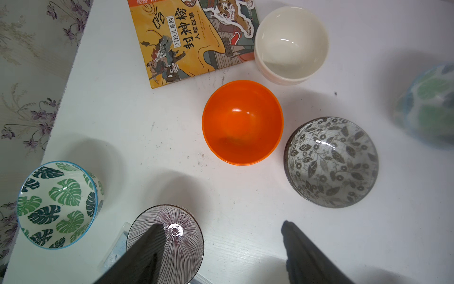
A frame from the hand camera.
(1) how far is the hand from the orange bowls at (x=242, y=123) at the finger tips
No need to be exact. Reply in plain English.
Solution: Straight-line range from the fingertips to the orange bowls at (x=242, y=123): 196mm.
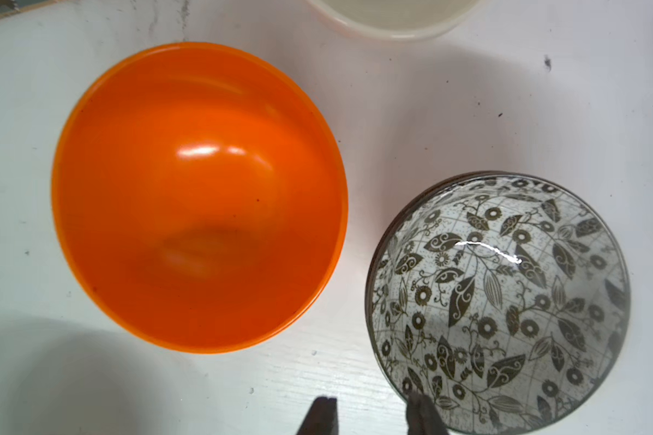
(2) how far is the hand from the orange bowls at (x=197, y=199) at the finger tips
No need to be exact. Reply in plain English.
Solution: Straight-line range from the fingertips to the orange bowls at (x=197, y=199): 140mm.
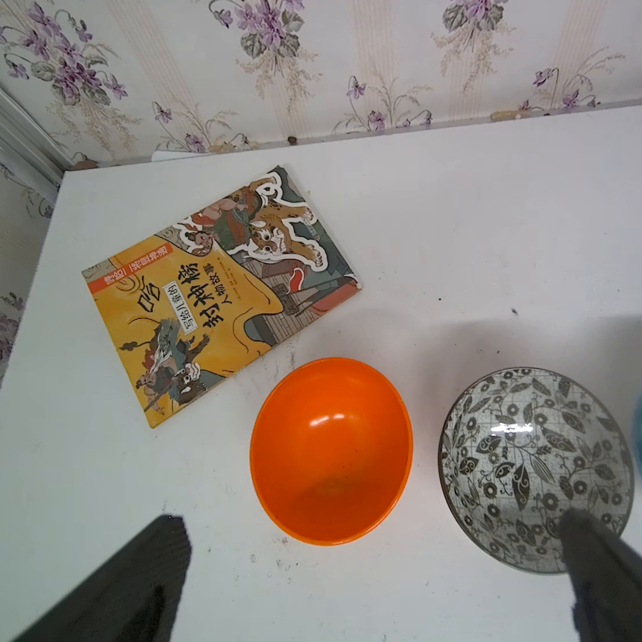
(3) how far is the hand from the orange bowl at (x=331, y=449) at the finger tips
No need to be exact. Reply in plain English.
Solution: Straight-line range from the fingertips to the orange bowl at (x=331, y=449): 221mm.
